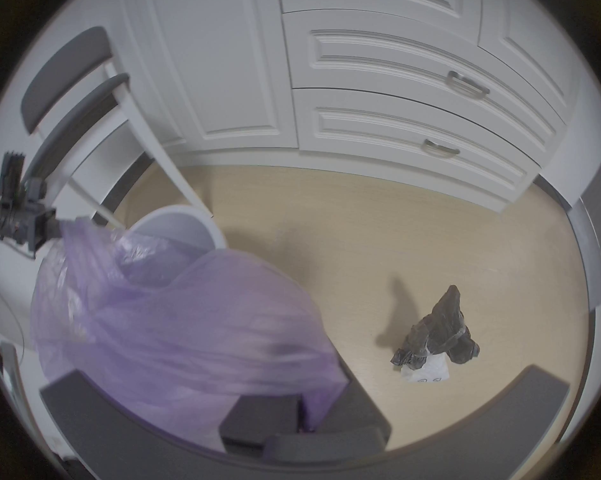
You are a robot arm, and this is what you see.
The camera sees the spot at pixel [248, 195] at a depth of 0.507 m.
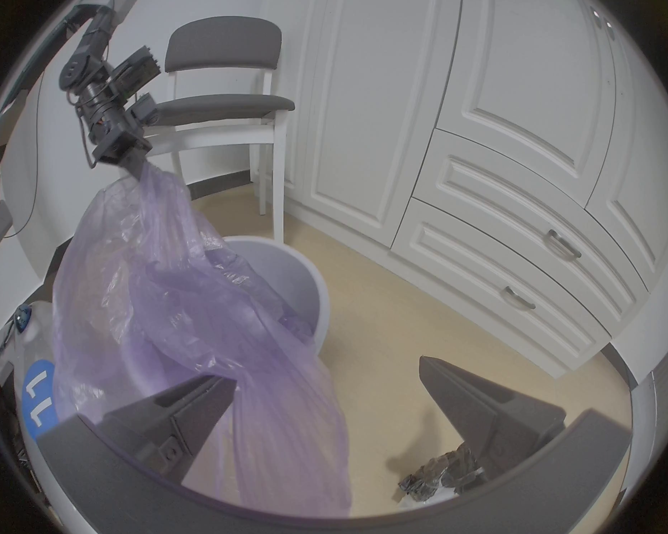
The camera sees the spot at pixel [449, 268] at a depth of 0.478 m.
